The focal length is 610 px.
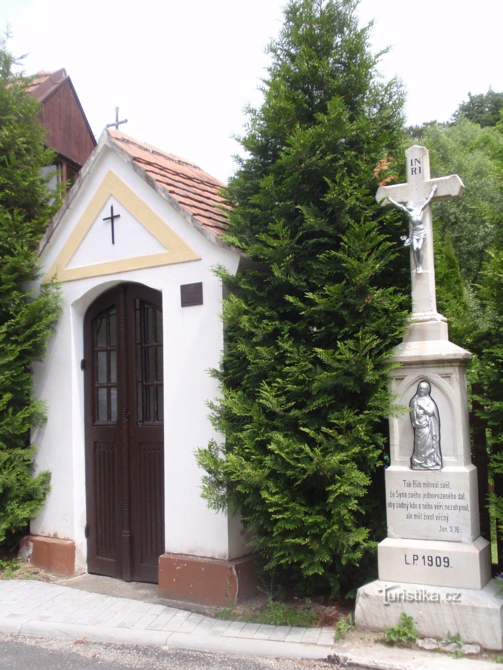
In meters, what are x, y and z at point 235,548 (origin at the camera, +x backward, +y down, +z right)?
(-5.36, 1.87, -0.14)

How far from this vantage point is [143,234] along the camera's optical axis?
6.19 m

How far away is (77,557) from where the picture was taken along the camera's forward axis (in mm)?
6464

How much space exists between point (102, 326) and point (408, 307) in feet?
11.5

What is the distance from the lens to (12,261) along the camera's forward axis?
664 cm

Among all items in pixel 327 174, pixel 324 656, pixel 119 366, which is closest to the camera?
pixel 324 656

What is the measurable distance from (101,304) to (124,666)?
145 inches

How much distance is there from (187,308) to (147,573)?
8.83 ft

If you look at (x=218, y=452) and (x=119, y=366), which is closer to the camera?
(x=218, y=452)

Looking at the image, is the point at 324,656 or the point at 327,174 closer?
the point at 324,656

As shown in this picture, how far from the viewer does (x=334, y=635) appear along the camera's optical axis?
441 cm

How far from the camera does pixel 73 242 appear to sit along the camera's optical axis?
6.75m

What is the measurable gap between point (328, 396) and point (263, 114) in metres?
2.42

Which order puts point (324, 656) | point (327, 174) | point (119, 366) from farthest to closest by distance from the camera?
point (119, 366) → point (327, 174) → point (324, 656)

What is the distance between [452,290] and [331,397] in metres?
4.31

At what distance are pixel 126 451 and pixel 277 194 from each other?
3063mm

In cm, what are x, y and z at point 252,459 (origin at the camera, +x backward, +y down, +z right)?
(-476, 97, 1)

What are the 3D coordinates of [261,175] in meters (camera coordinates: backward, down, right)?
(-5.39, -1.41, 0.08)

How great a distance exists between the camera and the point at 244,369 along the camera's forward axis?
5.13 metres

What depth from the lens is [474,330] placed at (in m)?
5.01

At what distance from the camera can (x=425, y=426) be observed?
446cm

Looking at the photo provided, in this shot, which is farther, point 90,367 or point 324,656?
point 90,367

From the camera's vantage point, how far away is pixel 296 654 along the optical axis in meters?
4.22
